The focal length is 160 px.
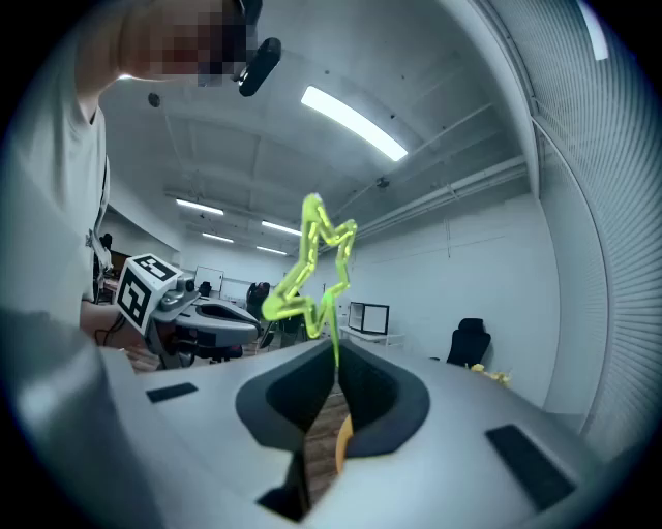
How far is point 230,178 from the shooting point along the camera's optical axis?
321.4 centimetres

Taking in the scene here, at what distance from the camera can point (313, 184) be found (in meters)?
3.40

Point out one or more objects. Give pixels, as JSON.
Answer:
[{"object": "rod", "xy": [303, 271]}]

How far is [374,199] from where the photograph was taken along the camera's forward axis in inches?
135.83

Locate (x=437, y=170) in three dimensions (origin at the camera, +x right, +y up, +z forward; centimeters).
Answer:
(173.4, 154.9, 216.0)

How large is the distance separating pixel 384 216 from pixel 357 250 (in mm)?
1729

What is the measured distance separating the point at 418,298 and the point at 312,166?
3221 millimetres

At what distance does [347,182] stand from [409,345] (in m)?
3.47

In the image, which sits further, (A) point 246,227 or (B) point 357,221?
(A) point 246,227

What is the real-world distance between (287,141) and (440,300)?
3.59 metres

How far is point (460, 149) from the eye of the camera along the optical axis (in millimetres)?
1511

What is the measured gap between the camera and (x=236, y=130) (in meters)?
2.07

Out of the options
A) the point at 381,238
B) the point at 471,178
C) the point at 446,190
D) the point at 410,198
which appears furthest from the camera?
the point at 381,238

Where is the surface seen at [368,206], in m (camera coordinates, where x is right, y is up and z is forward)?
(0.837, 1.386, 3.705)

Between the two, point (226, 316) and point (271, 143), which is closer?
point (226, 316)

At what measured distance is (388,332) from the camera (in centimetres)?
278.6

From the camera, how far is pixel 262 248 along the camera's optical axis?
5936mm

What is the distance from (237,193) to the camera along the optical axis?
12.399 ft
